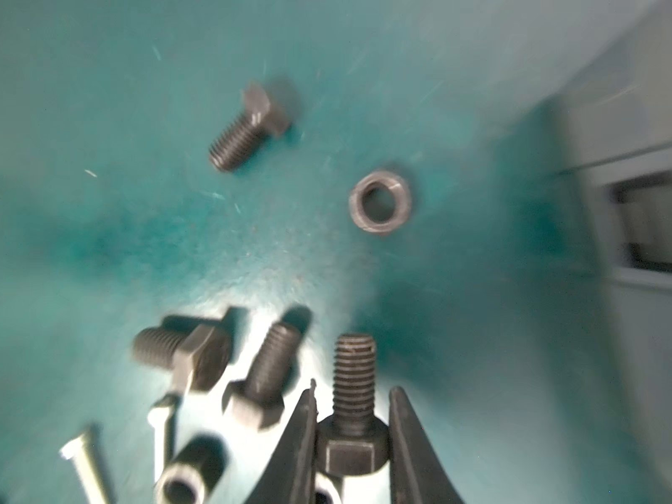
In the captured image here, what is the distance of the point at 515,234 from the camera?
10.8 cm

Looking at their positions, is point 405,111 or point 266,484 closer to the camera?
point 266,484

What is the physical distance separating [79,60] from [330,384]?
0.168 meters

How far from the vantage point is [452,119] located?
10.8 centimetres

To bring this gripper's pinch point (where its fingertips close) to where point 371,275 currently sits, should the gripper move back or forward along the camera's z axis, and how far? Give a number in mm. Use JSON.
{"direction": "forward", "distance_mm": 19}

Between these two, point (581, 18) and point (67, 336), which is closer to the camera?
point (581, 18)

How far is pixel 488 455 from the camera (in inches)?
4.46

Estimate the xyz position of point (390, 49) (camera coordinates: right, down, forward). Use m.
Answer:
(0.022, -0.076, 0.110)

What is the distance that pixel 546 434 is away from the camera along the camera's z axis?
11.0 cm

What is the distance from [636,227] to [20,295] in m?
0.243

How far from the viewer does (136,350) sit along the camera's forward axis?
0.113m

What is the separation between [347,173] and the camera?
0.374ft

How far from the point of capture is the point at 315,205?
0.116 metres

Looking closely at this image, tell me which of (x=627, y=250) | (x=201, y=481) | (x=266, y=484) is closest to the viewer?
(x=266, y=484)

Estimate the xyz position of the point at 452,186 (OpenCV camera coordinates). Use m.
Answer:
(0.047, -0.025, 0.110)

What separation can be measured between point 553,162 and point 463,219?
40mm

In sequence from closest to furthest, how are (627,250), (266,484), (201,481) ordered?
(266,484) < (627,250) < (201,481)

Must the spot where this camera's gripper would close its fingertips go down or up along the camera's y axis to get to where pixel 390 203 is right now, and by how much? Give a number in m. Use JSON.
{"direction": "up", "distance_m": 0.066}

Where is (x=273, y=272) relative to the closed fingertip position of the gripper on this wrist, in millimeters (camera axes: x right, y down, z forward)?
(-29, -40, 24)

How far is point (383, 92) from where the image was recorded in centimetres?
11.1

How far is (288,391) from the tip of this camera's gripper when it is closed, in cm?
3.6

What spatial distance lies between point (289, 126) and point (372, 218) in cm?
4.9

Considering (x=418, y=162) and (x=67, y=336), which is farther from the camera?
(x=67, y=336)

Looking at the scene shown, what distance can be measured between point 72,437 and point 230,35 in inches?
6.94

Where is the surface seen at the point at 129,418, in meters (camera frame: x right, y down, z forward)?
(-0.089, 0.068, 0.130)

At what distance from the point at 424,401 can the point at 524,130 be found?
109 millimetres

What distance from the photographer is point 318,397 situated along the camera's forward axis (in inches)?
4.72
